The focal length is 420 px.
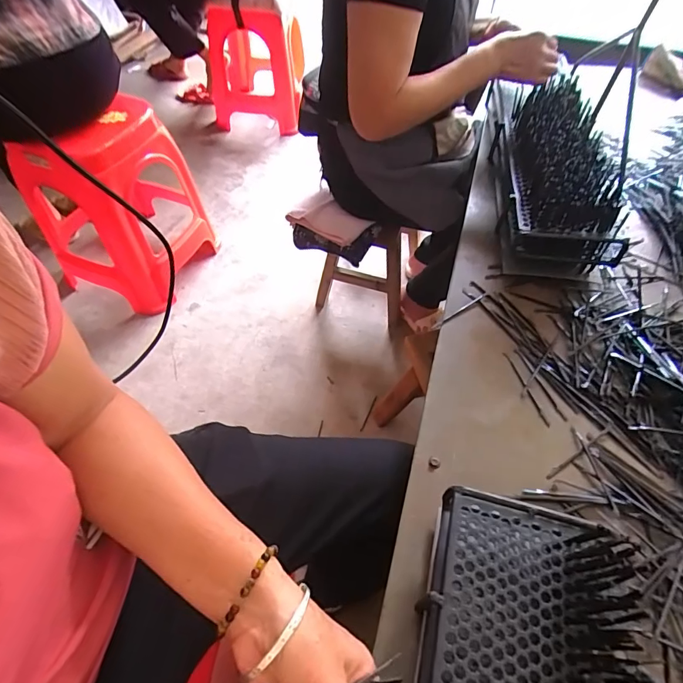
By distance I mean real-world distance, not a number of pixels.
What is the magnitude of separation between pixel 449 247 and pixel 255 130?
4.479 feet

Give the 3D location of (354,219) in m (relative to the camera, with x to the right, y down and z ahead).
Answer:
(0.032, -0.293, 1.023)

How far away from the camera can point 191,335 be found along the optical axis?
4.239 feet

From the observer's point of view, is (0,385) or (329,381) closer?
(0,385)

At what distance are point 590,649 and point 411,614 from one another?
145 mm

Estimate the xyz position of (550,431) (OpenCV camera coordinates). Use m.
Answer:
(0.251, 0.108, 0.510)

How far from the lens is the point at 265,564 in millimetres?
289

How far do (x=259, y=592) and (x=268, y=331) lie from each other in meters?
1.045

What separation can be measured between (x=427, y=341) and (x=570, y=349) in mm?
313

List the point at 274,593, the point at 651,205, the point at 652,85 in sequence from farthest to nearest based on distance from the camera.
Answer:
the point at 652,85 > the point at 651,205 > the point at 274,593

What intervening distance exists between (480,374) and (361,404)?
2.006 feet

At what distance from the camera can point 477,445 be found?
0.503 meters

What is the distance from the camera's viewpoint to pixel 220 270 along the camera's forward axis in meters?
1.460

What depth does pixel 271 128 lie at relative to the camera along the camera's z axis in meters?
2.046

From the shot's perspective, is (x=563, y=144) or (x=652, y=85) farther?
(x=652, y=85)

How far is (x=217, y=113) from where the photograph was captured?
7.054ft

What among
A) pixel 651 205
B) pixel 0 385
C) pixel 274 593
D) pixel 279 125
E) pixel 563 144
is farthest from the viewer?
pixel 279 125

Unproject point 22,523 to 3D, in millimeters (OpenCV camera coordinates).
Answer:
(-171, 97, 227)

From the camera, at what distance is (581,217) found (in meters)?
0.580

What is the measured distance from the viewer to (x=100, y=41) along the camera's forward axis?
3.527 feet

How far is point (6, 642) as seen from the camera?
21.8cm

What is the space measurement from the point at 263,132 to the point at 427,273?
4.384 feet

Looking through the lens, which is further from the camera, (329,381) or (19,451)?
(329,381)
